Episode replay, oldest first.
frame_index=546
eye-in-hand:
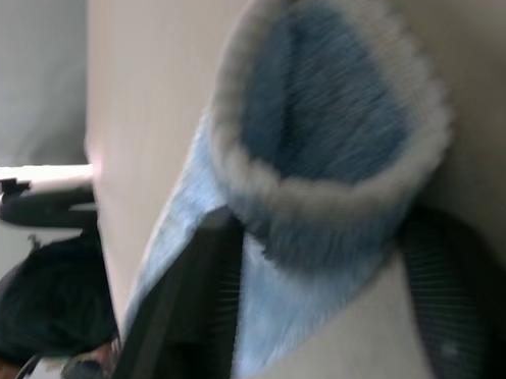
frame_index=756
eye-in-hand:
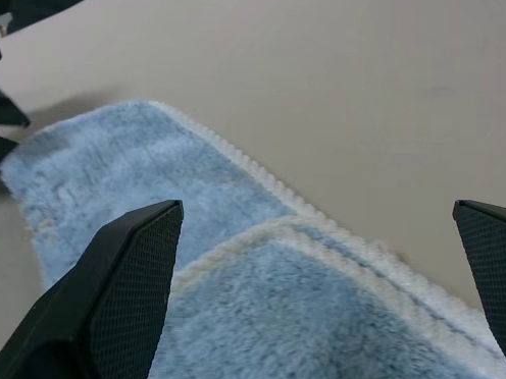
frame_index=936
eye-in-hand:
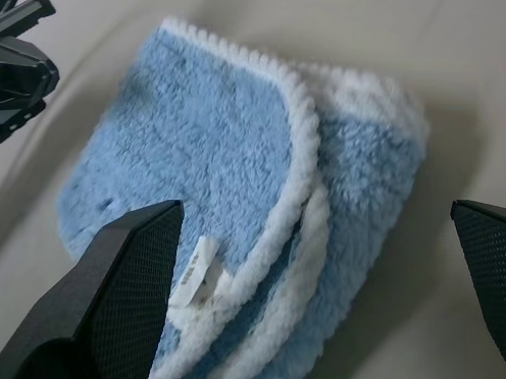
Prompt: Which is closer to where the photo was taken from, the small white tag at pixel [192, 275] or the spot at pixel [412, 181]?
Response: The spot at pixel [412, 181].

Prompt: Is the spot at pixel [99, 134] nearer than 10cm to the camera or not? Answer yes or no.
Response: No.

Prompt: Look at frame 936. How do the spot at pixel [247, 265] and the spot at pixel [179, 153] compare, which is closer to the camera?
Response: The spot at pixel [247, 265].

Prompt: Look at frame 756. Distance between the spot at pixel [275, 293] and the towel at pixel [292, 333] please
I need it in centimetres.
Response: 1.7cm.

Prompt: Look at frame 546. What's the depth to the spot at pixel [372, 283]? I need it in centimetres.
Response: 9.9cm.

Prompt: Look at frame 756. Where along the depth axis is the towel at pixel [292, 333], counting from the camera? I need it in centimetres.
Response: 13.6cm.

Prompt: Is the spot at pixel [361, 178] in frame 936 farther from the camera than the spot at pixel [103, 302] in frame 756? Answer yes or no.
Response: Yes.

